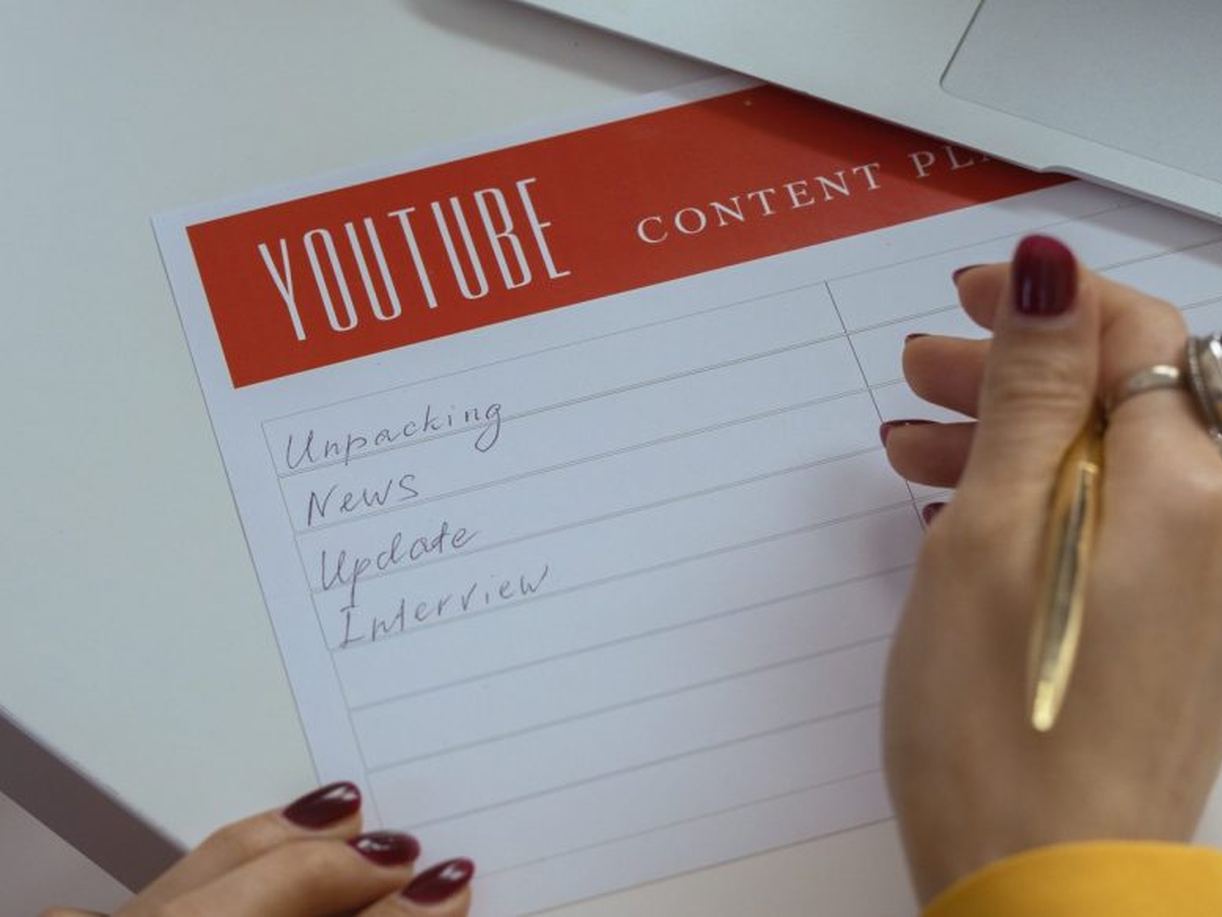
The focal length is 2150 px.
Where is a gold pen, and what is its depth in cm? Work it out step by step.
Pixel: (1065, 574)
Opposite edges: (1040, 729), (1095, 406)
Size in the image = √((1095 - 1040)² + (729 - 406)²) = 328 px
Physical size ≈ 6.7 cm
Depth = focal length · physical size / size in the image = 2150 · 6.7 / 328 = 43.9 cm
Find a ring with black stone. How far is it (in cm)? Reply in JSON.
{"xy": [1207, 387], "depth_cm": 47.0}
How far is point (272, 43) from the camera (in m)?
0.613
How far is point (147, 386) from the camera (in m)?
0.571
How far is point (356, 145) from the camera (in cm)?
60.1
